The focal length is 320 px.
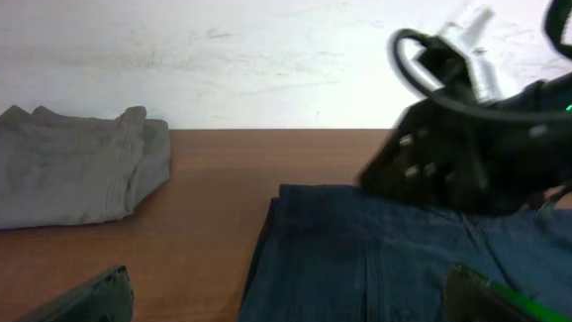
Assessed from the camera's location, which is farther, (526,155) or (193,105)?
(193,105)

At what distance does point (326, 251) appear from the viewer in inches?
13.50

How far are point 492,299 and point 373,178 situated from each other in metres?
0.167

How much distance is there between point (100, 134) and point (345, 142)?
410 mm

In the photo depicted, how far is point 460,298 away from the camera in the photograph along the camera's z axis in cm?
8.5

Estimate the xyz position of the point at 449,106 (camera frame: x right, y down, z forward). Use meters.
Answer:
(0.092, -0.030, 0.178)

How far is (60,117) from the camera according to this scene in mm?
525

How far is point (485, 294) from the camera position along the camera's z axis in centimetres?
7.4

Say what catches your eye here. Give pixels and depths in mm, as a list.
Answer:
- gray cloth (61, 171): 419 mm

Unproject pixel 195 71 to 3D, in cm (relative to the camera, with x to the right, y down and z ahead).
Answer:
(-15.9, -15.6, 56.9)

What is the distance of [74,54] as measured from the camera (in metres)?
0.535

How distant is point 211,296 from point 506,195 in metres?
0.247

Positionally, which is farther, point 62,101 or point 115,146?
point 62,101

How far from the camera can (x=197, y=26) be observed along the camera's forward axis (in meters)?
0.535

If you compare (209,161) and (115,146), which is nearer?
(115,146)

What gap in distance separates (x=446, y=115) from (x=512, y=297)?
0.134m

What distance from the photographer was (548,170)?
6.41 inches

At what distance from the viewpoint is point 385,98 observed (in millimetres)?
629
